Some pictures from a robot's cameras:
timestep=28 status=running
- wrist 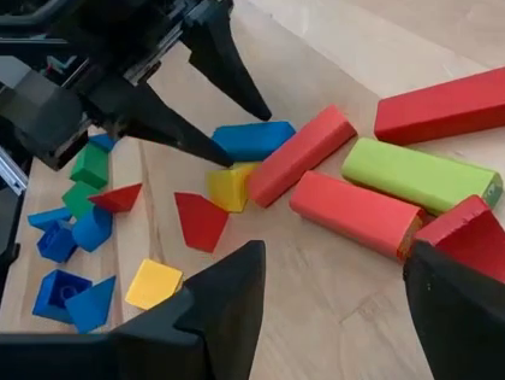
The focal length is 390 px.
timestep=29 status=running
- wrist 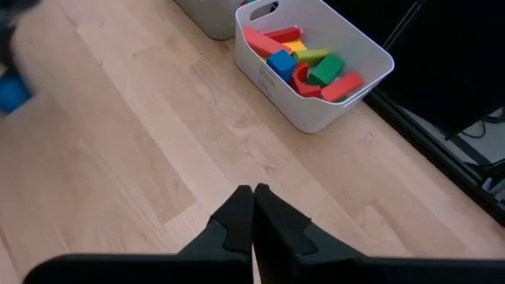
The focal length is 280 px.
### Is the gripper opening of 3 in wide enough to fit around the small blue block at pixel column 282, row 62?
Yes.

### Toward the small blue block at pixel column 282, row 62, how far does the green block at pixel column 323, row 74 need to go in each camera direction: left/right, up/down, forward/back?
Left 2.7 in, up 0.2 in and back 1.5 in.

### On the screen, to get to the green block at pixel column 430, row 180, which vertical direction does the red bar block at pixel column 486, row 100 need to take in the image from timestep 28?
Down.

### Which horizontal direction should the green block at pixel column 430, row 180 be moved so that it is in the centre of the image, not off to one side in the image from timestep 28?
Left.

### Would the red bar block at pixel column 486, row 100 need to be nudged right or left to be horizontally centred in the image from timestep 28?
Left.

